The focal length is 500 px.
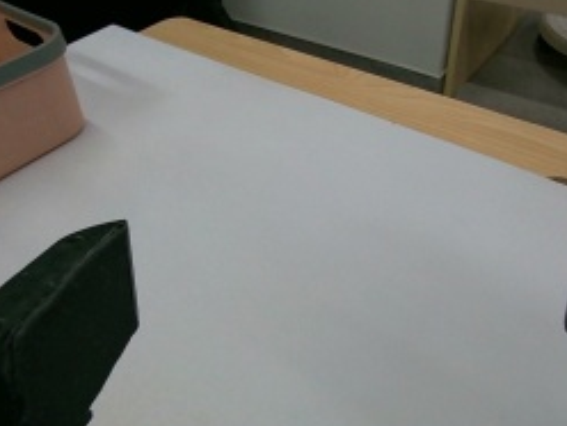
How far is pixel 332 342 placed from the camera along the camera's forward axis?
0.277 metres

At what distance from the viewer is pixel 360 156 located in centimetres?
39.5

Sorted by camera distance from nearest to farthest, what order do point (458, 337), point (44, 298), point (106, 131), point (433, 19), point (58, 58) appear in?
point (44, 298)
point (458, 337)
point (58, 58)
point (106, 131)
point (433, 19)

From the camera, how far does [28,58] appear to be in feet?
1.243

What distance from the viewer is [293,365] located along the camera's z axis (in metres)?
0.270

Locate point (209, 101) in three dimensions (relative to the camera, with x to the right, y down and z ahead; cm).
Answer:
(-7.0, -10.6, 47.5)

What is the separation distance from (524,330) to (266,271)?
0.155m

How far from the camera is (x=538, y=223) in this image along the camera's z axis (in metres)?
0.327

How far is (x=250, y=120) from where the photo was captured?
0.447 meters

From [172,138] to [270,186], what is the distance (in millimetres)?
113

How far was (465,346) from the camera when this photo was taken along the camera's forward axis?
0.875 feet

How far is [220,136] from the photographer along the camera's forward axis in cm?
43.4

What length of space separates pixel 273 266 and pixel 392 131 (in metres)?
0.170

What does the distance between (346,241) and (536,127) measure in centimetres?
23.4

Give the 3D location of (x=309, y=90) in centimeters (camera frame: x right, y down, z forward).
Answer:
(2.8, -12.7, 51.6)

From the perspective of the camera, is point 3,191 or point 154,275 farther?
point 3,191

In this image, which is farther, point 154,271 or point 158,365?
point 154,271

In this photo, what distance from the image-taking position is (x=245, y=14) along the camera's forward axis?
1.777 meters

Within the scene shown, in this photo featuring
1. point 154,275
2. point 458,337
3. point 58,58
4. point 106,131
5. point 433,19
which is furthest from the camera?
point 433,19

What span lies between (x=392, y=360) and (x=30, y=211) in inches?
11.25

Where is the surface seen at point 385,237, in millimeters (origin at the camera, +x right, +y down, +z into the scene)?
(68, 16, 331)

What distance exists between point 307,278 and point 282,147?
0.140 metres

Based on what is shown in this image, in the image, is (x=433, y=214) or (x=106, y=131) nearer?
(x=433, y=214)
